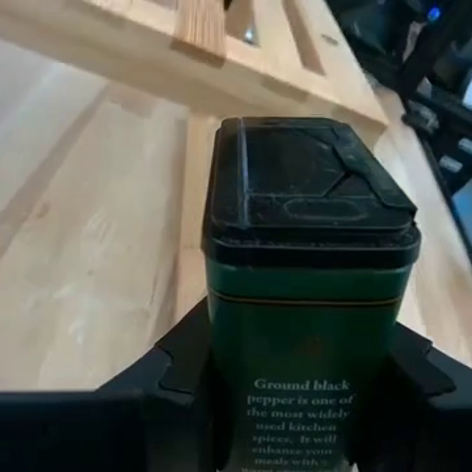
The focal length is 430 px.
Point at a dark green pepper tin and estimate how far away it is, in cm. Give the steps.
Location: (312, 234)
Edges: (209, 295), (401, 295)
Apparent size = 401 - 209 = 192 px
Actual size ~ 2.9 cm
Depth = focal length * actual size / apparent size = 430 * 2.9 / 192 = 6.5 cm
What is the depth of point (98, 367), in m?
0.225
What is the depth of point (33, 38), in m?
0.113
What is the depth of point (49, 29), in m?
0.112
